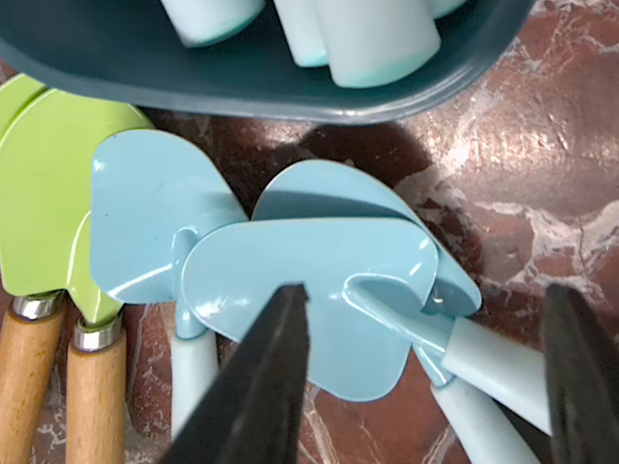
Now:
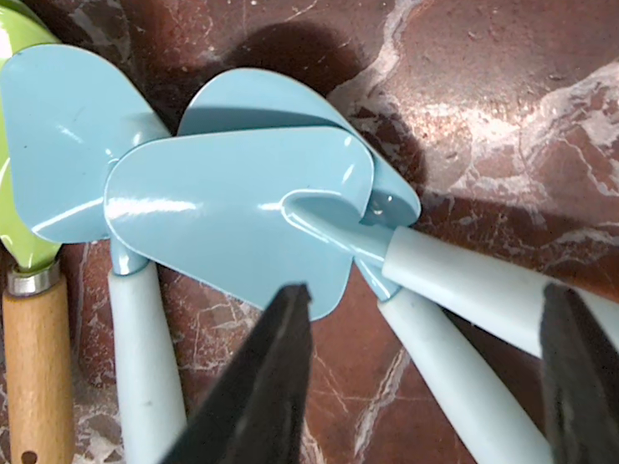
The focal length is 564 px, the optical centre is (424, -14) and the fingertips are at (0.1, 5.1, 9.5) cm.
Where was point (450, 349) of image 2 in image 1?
[501, 439]
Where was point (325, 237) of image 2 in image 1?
[386, 321]
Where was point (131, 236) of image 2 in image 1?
[201, 309]
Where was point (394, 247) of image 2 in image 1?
[454, 340]
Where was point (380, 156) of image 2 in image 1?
[443, 247]
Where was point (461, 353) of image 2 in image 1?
[511, 444]
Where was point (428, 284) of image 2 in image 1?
[485, 378]
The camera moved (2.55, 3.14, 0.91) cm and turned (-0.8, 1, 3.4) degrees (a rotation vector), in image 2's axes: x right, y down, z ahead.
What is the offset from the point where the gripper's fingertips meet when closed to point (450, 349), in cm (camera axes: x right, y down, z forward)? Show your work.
Match in image 1: (501, 439)
Lens distortion: small, but non-square pixels can throw off triangulation
Depth ≈ 21.1 cm
Right of the camera ≈ 1.0 cm
Down from the camera ≈ 12.7 cm
Offset = (right, down, depth) - fingertips = (1.0, 12.7, 21.1) - (0.1, 5.1, 9.5) = (0.9, 7.6, 11.6) cm
If I closed now, would that point be between the fingertips? no
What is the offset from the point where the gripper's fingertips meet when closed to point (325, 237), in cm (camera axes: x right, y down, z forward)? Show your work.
Match in image 1: (386, 321)
Lens distortion: small, but non-square pixels can throw off triangulation
Depth ≈ 20.8 cm
Right of the camera ≈ -3.6 cm
Down from the camera ≈ 8.6 cm
Offset = (right, down, depth) - fingertips = (-3.6, 8.6, 20.8) - (0.1, 5.1, 9.5) = (-3.7, 3.5, 11.3) cm
If I closed now, would that point be between the fingertips? no
